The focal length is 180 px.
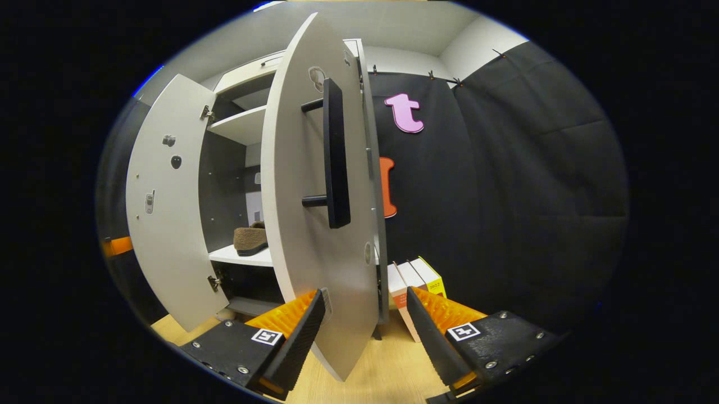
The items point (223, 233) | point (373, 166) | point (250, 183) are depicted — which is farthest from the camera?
point (250, 183)

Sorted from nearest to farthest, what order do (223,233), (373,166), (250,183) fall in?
(373,166) < (223,233) < (250,183)

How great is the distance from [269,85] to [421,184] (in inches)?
32.00

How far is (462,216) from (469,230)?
9.2 centimetres

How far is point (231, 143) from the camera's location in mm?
529

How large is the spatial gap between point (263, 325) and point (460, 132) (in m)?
1.114

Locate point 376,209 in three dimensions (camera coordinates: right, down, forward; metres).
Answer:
(0.031, 0.006, 0.347)

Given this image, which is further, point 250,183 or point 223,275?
point 250,183

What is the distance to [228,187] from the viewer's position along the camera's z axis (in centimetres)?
54.1

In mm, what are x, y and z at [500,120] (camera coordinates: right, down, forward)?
(730, -511, 614)

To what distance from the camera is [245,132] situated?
509 mm

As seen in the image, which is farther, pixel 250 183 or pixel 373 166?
pixel 250 183

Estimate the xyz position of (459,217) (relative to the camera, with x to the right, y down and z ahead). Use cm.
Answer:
(48.5, 6.5, 78.7)

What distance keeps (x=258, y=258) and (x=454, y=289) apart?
3.035 ft

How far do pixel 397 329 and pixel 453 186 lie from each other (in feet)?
2.453

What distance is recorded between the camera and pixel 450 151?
31.72 inches

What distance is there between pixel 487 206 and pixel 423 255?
17.15 inches

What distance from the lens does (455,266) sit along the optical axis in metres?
0.779

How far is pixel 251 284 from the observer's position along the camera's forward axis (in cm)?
55.4

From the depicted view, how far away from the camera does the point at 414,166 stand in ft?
2.658

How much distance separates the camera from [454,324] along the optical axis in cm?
7.4

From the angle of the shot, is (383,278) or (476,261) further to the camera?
(476,261)

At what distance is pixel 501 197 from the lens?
0.671 metres
